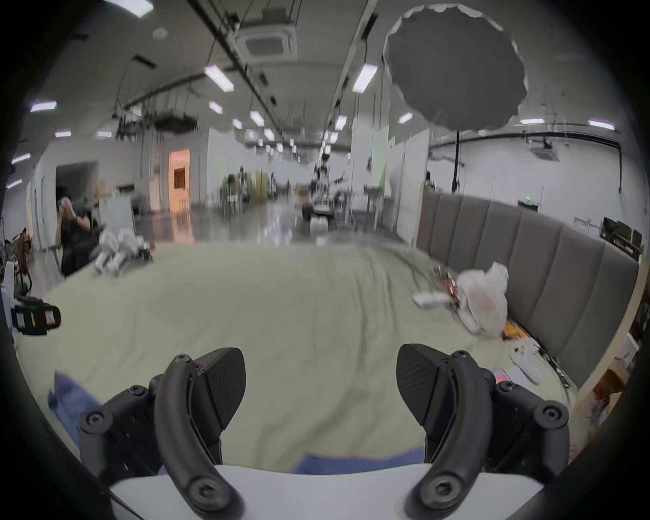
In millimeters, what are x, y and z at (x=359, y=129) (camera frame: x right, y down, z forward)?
(1042, -4056, 5018)

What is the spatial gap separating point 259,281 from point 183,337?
0.32 metres

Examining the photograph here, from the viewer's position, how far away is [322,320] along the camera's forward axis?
461 mm

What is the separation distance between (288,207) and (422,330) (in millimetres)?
5957

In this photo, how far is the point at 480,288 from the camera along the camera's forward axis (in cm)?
40.2

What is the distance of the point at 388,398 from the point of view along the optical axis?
0.858 ft

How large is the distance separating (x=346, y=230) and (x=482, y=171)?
20.241 ft

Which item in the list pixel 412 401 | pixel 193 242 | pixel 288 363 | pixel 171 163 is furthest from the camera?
pixel 171 163

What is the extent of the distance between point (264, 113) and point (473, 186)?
331.58 inches

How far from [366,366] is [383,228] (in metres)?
3.85

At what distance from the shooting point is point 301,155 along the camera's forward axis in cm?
648.1

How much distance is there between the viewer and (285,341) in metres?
0.38

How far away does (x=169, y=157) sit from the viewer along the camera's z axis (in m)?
4.96

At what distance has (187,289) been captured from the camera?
0.52m

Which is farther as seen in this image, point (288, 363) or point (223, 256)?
point (223, 256)

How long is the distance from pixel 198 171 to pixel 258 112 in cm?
309.0

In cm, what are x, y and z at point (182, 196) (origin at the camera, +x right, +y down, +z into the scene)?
(-529.0, -237.3, 560.8)

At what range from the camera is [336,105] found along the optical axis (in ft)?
17.67

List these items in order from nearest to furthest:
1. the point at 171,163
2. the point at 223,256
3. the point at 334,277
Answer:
the point at 334,277, the point at 223,256, the point at 171,163

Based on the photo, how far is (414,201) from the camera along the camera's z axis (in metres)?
2.59

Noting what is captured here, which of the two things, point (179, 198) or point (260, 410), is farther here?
point (179, 198)

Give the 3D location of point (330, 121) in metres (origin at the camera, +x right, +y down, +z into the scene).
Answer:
(0.186, -5.291, 6.071)

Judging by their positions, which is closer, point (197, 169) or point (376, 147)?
point (376, 147)
